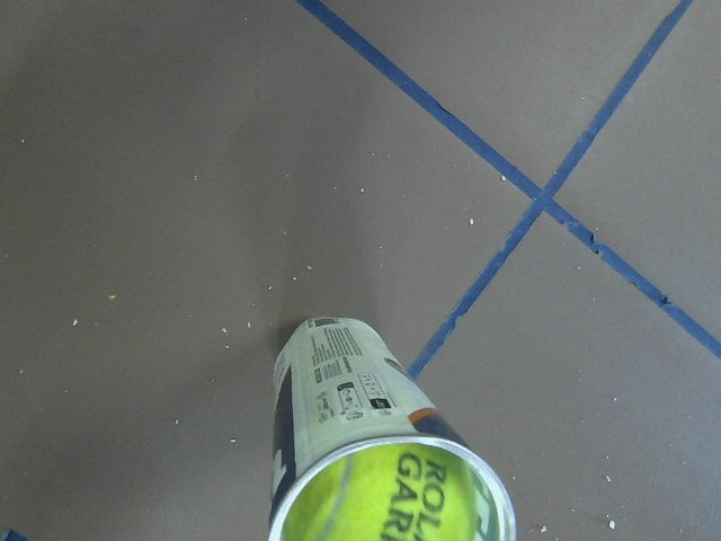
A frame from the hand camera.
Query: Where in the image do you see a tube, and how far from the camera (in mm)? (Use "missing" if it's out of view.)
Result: <337, 378>, 223 mm
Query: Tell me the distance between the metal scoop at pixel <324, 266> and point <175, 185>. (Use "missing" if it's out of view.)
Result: missing
